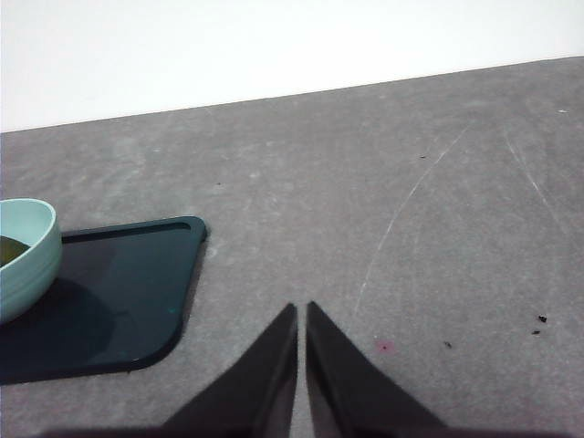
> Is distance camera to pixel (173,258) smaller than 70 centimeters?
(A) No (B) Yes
B
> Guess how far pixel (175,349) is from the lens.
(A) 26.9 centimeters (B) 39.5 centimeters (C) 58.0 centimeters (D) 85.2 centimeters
A
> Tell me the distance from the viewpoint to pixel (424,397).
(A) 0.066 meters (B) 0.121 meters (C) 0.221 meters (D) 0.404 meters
C
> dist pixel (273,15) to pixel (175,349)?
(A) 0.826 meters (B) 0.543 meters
B
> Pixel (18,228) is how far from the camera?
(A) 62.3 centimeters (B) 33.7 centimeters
B
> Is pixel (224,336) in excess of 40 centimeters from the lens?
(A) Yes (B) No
B
